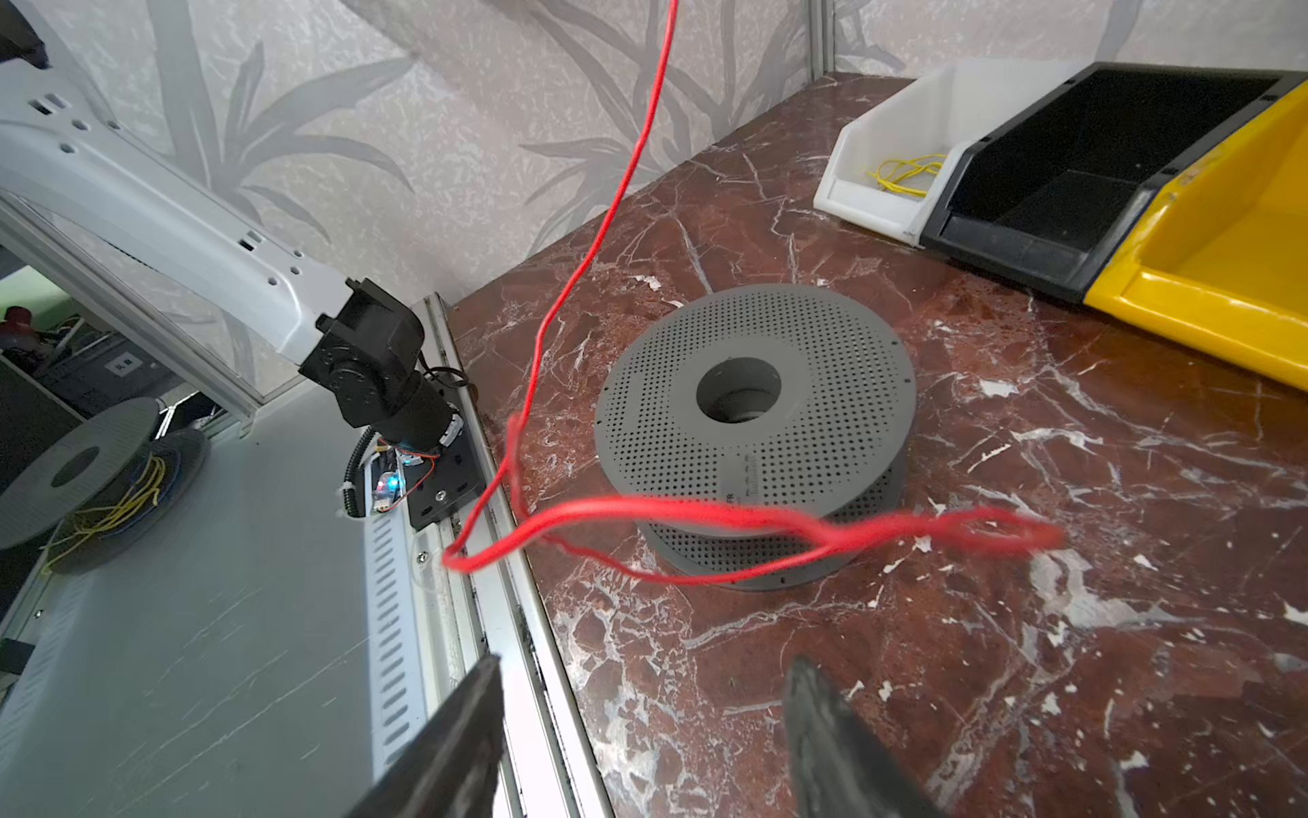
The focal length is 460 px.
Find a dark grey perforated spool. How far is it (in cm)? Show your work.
Pixel: (774, 421)
Endpoints: (608, 376), (912, 413)
Span in the image = √((912 - 608)² + (413 - 376)²) = 306 px
True span ≈ 19.7 cm
Depth = focal length · true span / span in the image = 460 · 19.7 / 306 = 29.6 cm
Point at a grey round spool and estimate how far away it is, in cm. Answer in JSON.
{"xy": [92, 452], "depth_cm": 56.3}
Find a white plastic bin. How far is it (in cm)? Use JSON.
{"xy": [969, 95], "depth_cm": 45.4}
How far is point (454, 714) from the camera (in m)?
0.076
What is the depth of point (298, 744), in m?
0.316
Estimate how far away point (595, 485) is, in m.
0.375
